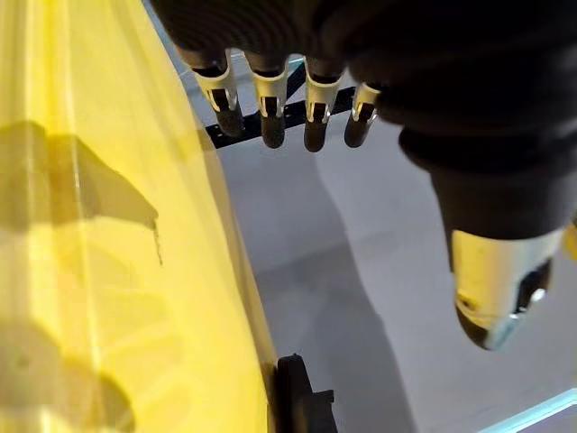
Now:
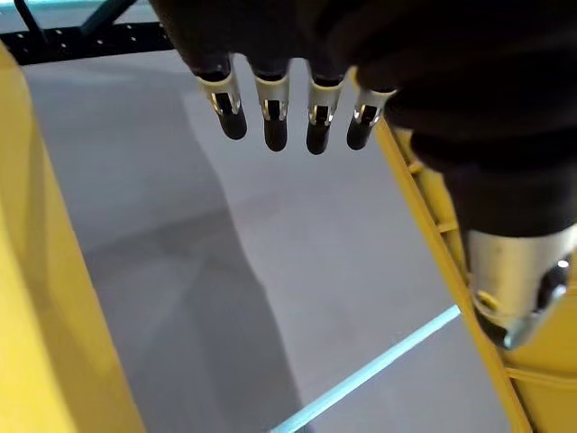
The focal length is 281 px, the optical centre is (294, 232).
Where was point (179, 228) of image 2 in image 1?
[307, 262]
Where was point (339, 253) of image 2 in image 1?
hidden
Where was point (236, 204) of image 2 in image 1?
[356, 240]
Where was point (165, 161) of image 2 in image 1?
[295, 203]
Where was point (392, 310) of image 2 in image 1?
[534, 362]
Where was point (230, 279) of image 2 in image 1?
[351, 311]
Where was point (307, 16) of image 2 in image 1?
on the gripper
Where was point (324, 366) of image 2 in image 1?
[451, 413]
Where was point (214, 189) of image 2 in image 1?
[335, 227]
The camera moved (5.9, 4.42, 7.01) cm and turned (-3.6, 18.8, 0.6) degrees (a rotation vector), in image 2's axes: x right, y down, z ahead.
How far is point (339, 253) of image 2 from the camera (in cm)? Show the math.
Match in image 1: hidden, so can't triangulate
Depth by eye ≈ 76.4 cm
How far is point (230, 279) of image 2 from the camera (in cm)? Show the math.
Match in image 1: (351, 311)
Lens distortion: small
Corrected for the turn = (351, 311) rotated by (3.6, -18.8, -0.6) degrees = (258, 291)
Shift in x = 258 − 230 = 28 px
Pixels from centre = 258 − 294 = -36 px
Depth = (focal length × move right − pixels from centre × move ahead) ÷ shift = (281 × 5.9 − (-36) × 7.01) ÷ 28 = (1657.9 − (-252.36)) ÷ 28 = 1910.26 ÷ 28 = 68.2 cm
